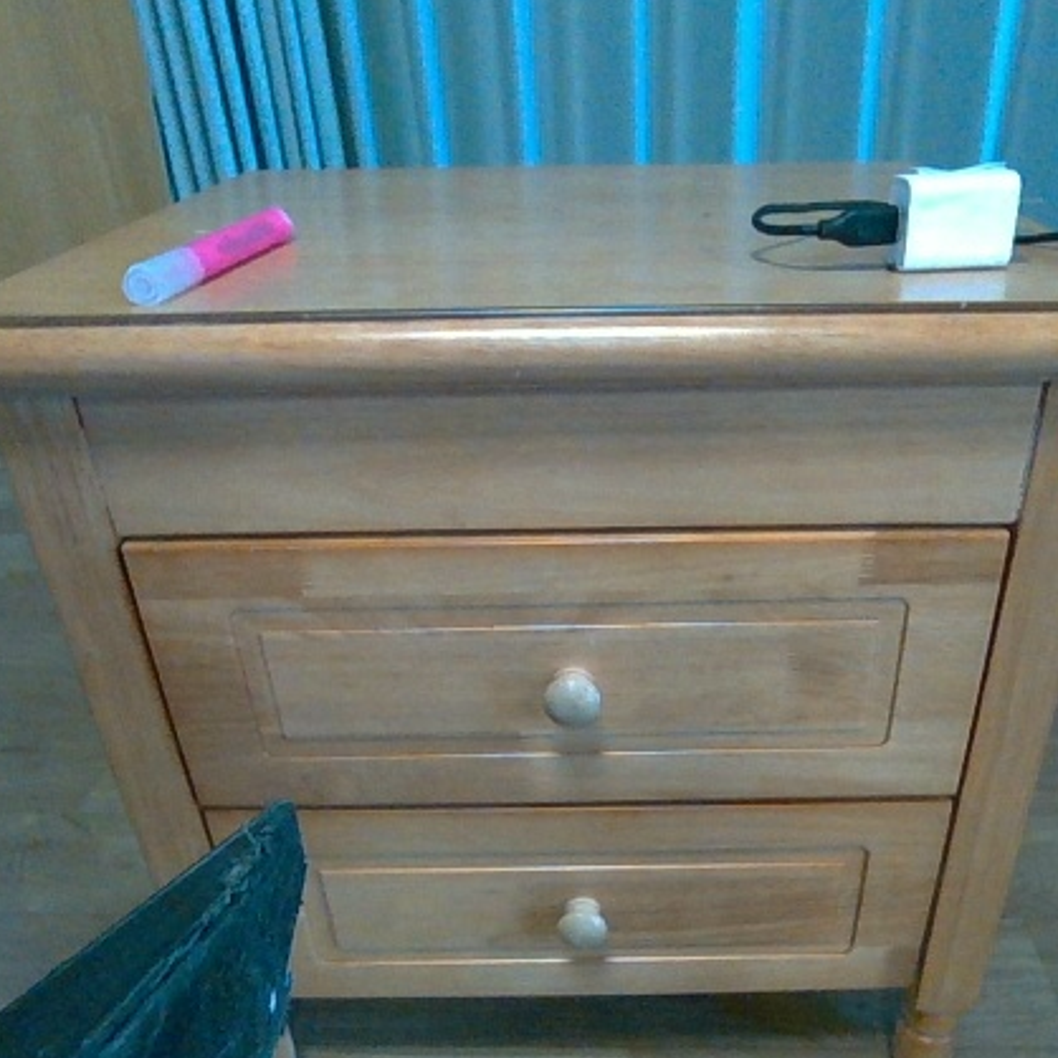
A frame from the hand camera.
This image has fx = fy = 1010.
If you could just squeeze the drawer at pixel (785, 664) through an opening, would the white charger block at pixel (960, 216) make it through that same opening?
yes
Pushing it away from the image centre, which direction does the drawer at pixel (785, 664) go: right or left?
right
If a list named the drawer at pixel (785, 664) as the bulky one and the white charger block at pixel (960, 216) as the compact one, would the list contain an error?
no
